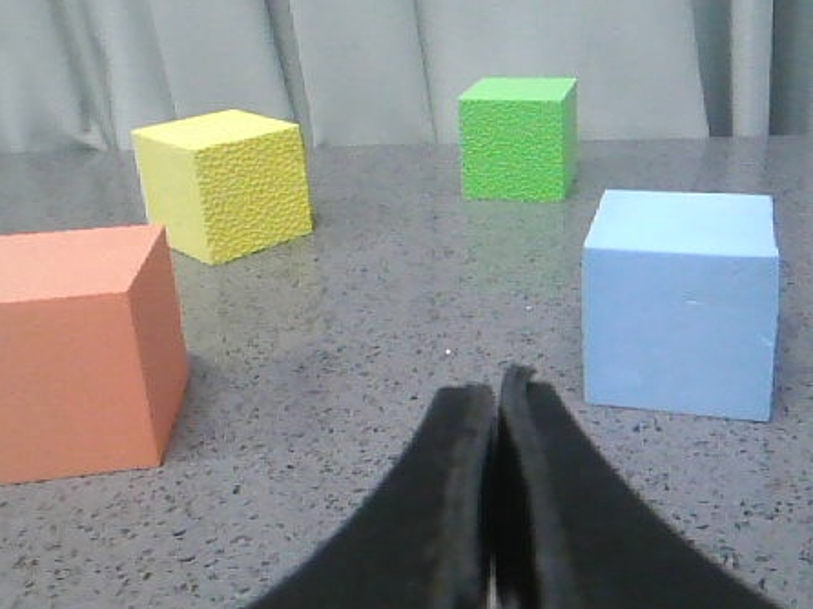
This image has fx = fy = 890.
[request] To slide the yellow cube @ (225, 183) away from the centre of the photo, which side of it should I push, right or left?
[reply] Right
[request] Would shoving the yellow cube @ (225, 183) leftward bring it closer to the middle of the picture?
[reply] No
